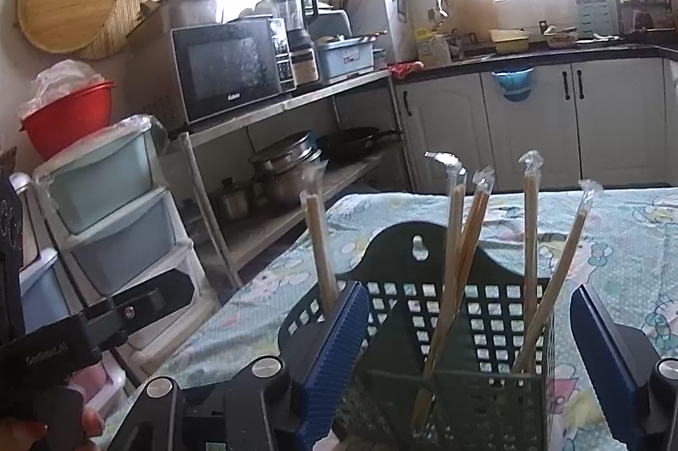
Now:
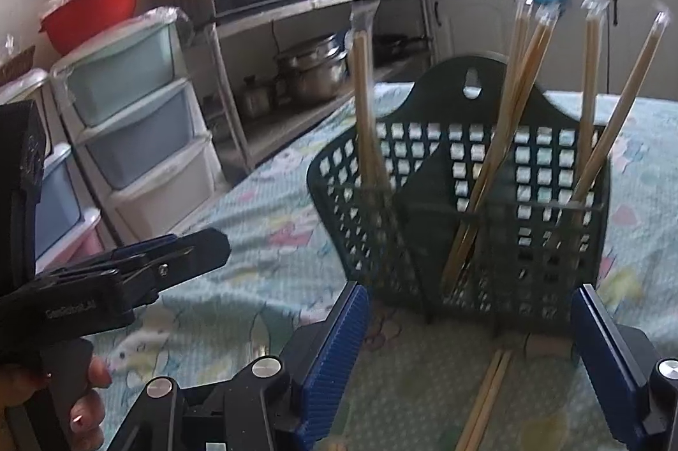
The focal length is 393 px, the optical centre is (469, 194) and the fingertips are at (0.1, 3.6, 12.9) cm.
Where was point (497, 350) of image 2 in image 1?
out of view
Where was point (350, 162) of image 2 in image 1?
[317, 318]
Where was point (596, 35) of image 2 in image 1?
[533, 189]
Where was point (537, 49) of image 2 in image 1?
[477, 213]
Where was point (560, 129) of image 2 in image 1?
[506, 285]
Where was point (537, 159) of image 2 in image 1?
[488, 312]
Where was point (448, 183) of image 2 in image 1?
[409, 334]
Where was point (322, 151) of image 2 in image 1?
[290, 311]
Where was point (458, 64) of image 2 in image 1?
[405, 229]
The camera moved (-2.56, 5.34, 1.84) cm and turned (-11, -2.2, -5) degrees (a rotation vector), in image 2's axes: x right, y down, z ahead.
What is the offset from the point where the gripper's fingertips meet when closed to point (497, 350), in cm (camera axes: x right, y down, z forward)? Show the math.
Match in image 1: out of view, so can't triangulate
Depth by eye ≈ 23.5 cm
Right of the camera ≈ 1.8 cm
Down from the camera ≈ 10.0 cm
Offset = (right, down, depth) - fingertips = (1.8, 10.0, 23.5) - (0.1, 3.6, 12.9) = (1.7, 6.4, 10.6) cm
Is that point where the fingertips would close? no
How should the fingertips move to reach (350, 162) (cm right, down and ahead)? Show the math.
Match in image 1: (317, 318)
Lens distortion: too large to triangulate
Depth by eye ≈ 26.6 cm
Right of the camera ≈ -8.3 cm
Down from the camera ≈ -2.2 cm
Offset = (right, down, depth) - fingertips = (-8.3, -2.2, 26.6) - (0.1, 3.6, 12.9) = (-8.4, -5.8, 13.7) cm
Is that point where the fingertips would close? no
